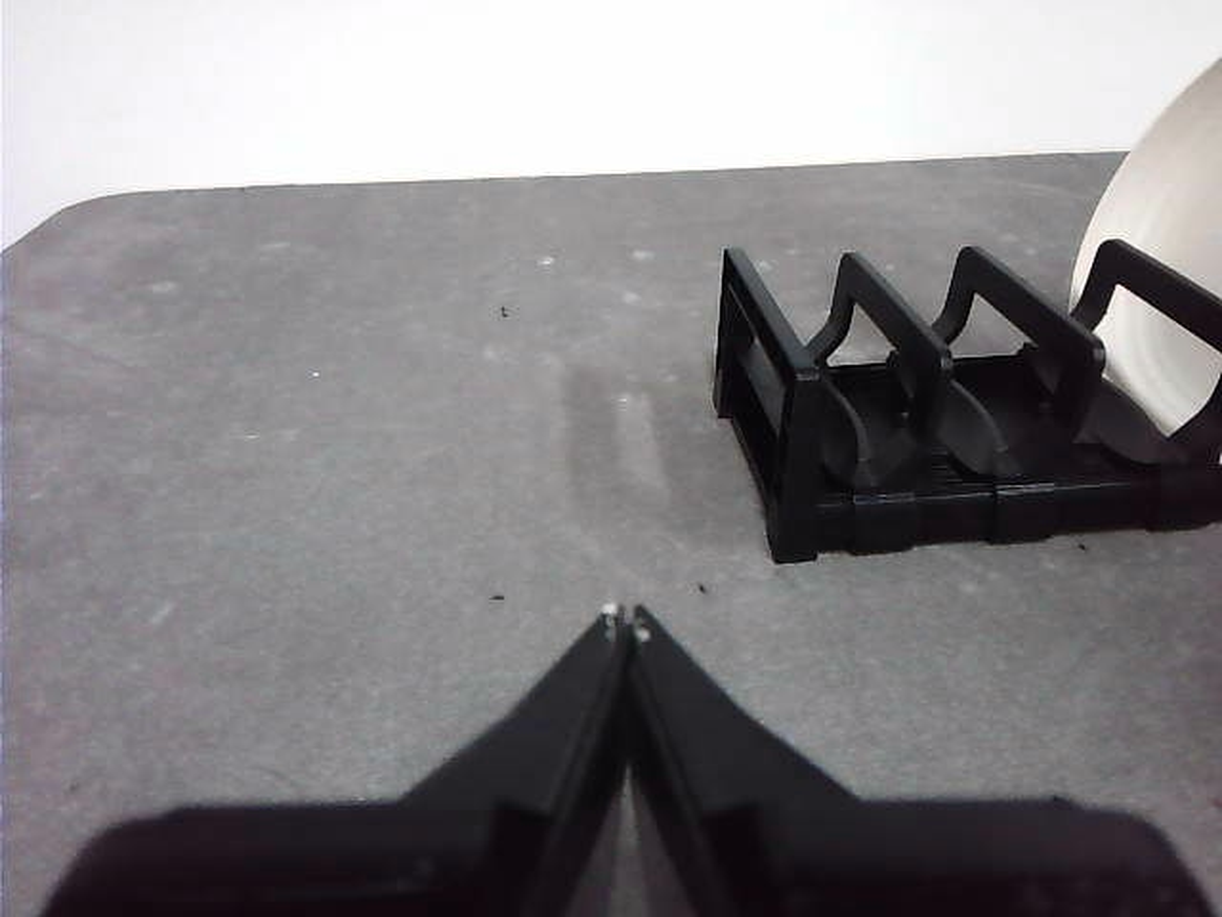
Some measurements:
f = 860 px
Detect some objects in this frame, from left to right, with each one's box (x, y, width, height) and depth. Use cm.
- black dish rack: [714, 241, 508, 321]; 34.7 cm
- white plate: [1073, 59, 149, 375]; 40.4 cm

